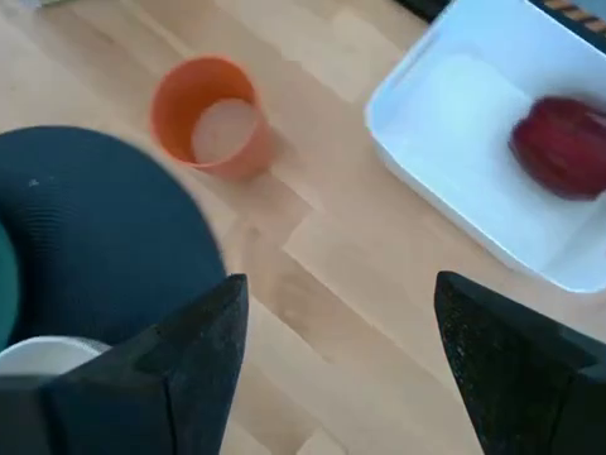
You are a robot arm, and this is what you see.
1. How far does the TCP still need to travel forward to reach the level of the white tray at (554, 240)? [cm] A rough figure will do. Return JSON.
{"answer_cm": 22}
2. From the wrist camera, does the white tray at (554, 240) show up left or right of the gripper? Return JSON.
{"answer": "right"}
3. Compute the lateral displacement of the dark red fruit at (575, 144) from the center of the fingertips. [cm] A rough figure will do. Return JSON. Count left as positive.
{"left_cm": -19}
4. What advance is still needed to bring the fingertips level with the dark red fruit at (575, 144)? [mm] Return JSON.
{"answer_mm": 196}
